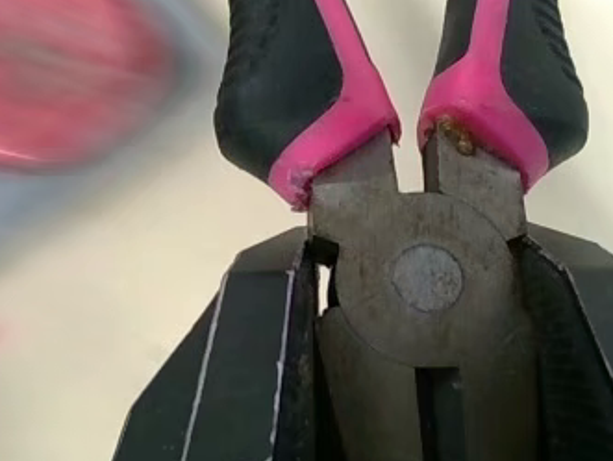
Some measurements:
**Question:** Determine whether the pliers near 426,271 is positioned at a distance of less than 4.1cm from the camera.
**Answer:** nope

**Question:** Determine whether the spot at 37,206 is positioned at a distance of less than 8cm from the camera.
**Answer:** nope

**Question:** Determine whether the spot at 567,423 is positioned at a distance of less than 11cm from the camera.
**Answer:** yep

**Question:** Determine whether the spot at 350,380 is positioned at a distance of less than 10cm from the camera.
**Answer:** yep

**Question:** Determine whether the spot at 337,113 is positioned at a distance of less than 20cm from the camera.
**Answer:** yep

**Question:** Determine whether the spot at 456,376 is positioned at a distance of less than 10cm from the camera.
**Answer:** yep

